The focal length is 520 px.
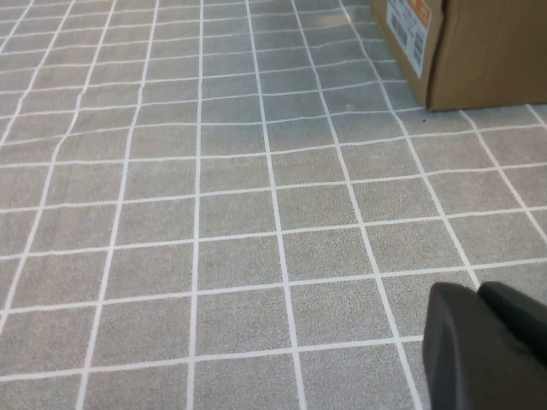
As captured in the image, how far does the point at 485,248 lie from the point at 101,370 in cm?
20.7

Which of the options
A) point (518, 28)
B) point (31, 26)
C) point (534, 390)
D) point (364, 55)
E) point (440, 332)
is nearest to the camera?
point (534, 390)

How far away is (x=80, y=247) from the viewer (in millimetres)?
299

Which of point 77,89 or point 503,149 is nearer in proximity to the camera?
point 503,149

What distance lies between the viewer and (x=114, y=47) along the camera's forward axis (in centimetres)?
48.5

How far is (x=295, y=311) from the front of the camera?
0.853 ft

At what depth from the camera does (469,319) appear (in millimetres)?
90

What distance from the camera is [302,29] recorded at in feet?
1.631

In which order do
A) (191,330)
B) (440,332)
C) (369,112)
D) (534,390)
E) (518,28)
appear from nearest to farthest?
1. (534,390)
2. (440,332)
3. (191,330)
4. (518,28)
5. (369,112)

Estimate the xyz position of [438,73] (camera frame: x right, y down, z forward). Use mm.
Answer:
(116, -99, 361)

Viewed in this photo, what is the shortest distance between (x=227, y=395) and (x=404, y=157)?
0.653 feet

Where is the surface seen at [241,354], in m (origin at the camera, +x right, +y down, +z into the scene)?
(-0.014, 0.065, 0.244)

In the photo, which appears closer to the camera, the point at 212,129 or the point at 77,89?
the point at 212,129

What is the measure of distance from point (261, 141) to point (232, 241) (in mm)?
99

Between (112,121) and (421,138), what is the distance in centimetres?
22.7

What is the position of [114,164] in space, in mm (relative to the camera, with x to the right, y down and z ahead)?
(-106, -36, 355)

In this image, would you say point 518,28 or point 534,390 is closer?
point 534,390

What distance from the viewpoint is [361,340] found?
0.809ft

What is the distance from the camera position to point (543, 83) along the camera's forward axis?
1.229 feet

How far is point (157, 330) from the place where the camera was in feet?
0.838

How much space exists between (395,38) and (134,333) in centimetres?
32.5

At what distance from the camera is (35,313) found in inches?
10.48

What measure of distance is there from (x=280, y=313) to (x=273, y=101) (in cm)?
20.2
